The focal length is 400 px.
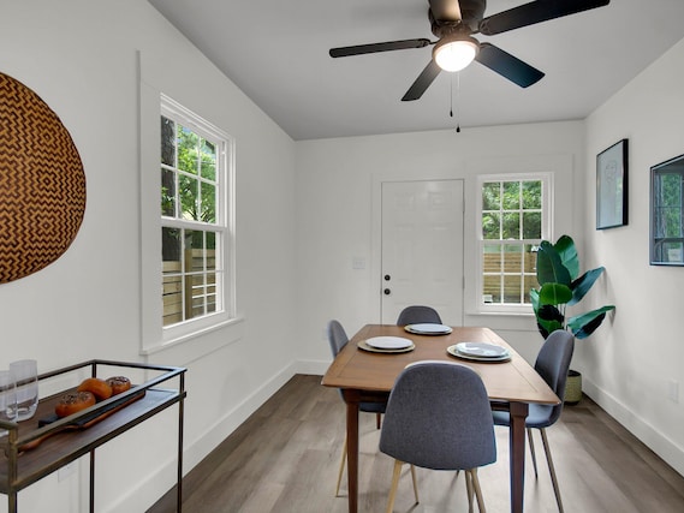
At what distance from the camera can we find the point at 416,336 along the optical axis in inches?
99.5

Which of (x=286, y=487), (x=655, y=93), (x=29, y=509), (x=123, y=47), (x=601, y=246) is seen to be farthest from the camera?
(x=601, y=246)

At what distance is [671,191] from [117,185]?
316cm

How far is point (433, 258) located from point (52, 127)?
3389 mm

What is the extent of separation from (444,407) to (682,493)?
1.80 metres

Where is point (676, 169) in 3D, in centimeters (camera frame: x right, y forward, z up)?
(203, 243, 53)

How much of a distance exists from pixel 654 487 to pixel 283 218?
3396 millimetres

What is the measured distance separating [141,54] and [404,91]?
190 cm

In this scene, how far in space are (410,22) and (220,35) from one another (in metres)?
1.09

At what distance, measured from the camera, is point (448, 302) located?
408cm

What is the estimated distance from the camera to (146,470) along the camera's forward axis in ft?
6.56

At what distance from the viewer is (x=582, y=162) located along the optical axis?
379 centimetres

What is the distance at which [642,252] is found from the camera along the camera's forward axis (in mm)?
2832

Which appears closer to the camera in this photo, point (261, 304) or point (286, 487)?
point (286, 487)

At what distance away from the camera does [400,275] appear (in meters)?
4.19

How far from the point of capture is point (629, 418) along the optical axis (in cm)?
294

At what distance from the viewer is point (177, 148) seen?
7.75ft

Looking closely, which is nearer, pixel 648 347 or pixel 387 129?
pixel 648 347

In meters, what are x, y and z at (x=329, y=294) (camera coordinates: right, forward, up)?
(-0.14, 4.35, -0.42)

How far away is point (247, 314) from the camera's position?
10.4 feet

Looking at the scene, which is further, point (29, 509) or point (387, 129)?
point (387, 129)

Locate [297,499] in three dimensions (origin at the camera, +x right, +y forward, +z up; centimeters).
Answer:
(-24, 209, -129)

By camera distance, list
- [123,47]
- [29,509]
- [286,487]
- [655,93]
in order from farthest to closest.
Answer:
[655,93] > [286,487] > [123,47] > [29,509]
